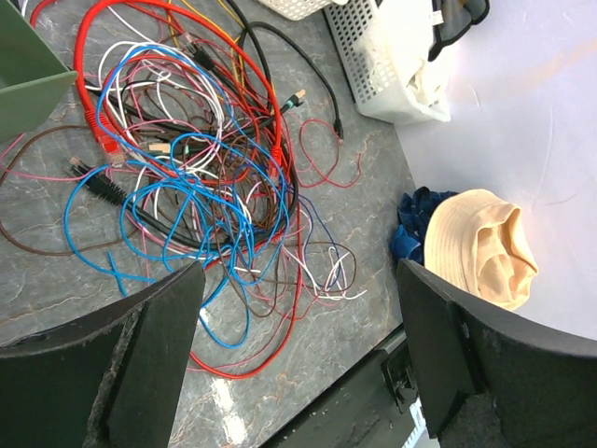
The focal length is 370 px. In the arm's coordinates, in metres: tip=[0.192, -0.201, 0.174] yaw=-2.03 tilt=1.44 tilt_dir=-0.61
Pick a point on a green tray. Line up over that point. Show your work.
Green tray: pixel (21, 70)
Going straight down, the gripper lands at: (118, 330)
Offset right in the picture ≈ -0.107 m
Offset up in the picture ≈ 0.137 m
Picture right, in the arm's axes = (cos(yaw), sin(yaw)) = (cos(-2.03), sin(-2.03)) = (-0.443, -0.896)
Picture up, in the arm's axes = (-sin(yaw), cos(yaw)) = (0.896, -0.443)
Move = offset right × picture right + offset up × picture up = -0.107 × (-0.443, -0.896) + 0.137 × (0.896, -0.443) = (0.170, 0.035) m
New position = tip + move = (0.192, -0.201) + (0.170, 0.035) = (0.362, -0.166) m
Distance to move = √(0.170² + 0.035²) = 0.174 m
Lined up before moving (within 0.02 m)? 0.174 ≥ 0.02, so no
